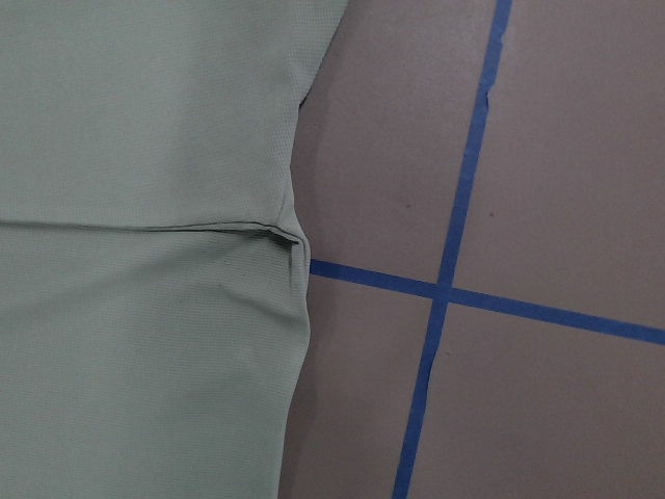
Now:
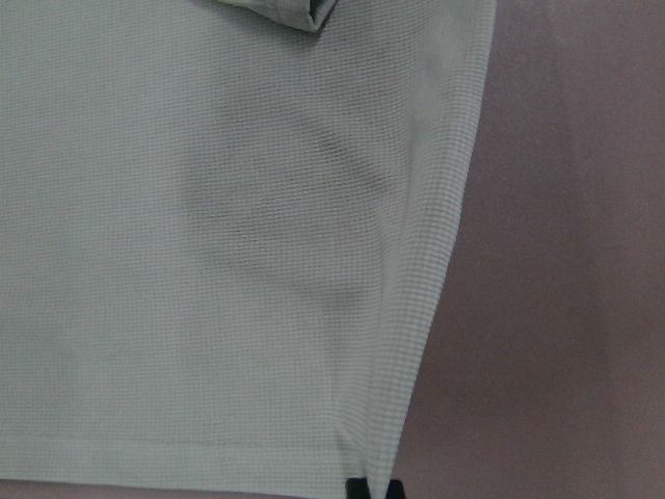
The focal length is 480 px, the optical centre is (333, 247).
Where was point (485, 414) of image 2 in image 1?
out of view
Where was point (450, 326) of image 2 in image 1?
out of view
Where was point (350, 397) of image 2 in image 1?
out of view
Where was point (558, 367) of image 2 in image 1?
out of view
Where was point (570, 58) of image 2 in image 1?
out of view
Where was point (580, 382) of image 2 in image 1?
out of view
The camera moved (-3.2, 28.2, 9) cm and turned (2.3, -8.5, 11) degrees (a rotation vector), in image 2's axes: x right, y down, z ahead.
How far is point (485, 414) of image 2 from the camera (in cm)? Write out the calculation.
Match in image 1: out of view, so can't triangulate
Depth by eye ≈ 20.8 cm
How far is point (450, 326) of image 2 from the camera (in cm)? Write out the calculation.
Match in image 1: out of view, so can't triangulate
Depth by eye ≈ 21.3 cm
